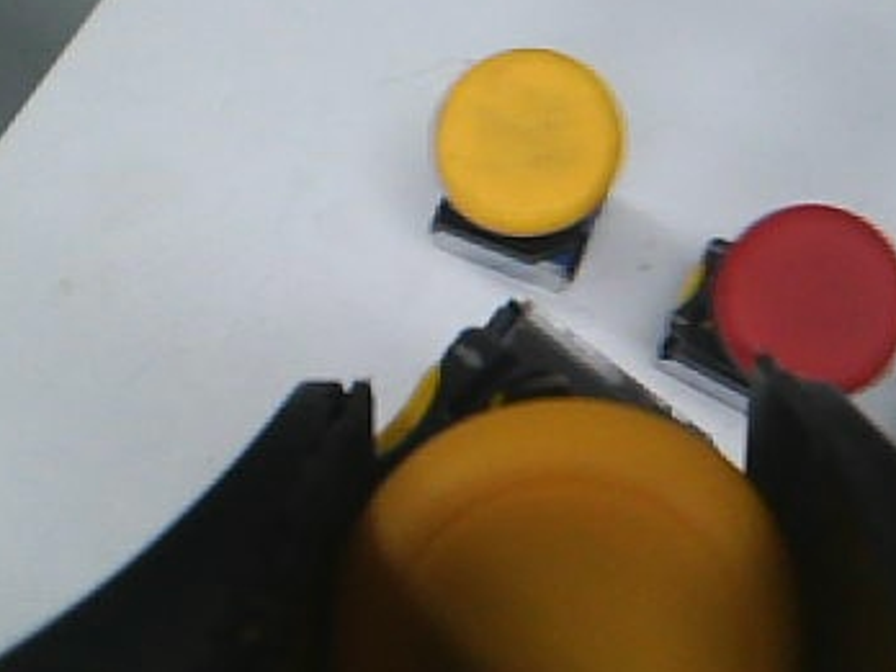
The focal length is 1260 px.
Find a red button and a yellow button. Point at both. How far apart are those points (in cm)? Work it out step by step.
Red button: at (814, 297), depth ≈ 24.3 cm
Yellow button: at (529, 132), depth ≈ 24.8 cm
Offset in the image plane ≈ 6.4 cm
Depth offset = 24.8 - 24.3 = 0.5 cm
Distance = √(offset in the image plane² + depth offset²) = √(6.4² + 0.5²) = 6.4 cm
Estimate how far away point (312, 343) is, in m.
0.310
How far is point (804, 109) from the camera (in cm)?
33.1
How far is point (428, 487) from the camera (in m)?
0.106
